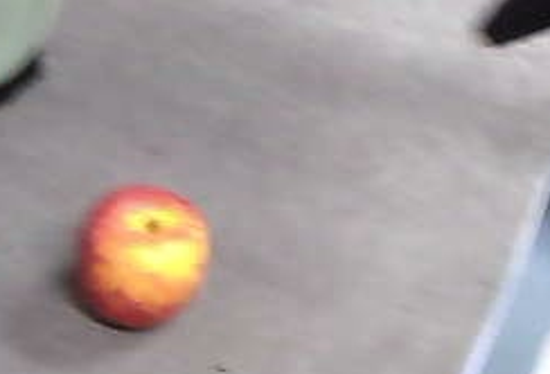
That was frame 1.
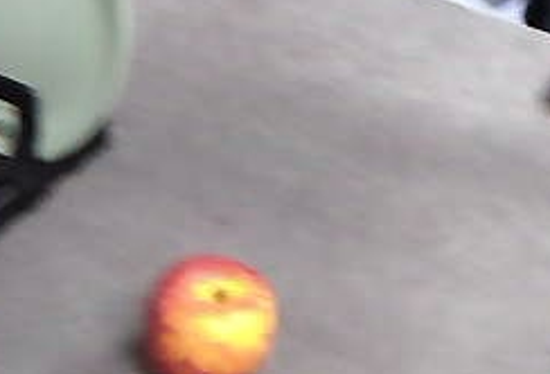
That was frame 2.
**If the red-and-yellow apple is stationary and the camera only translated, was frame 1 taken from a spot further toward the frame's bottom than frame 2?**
yes

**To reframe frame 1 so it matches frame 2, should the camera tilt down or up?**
up

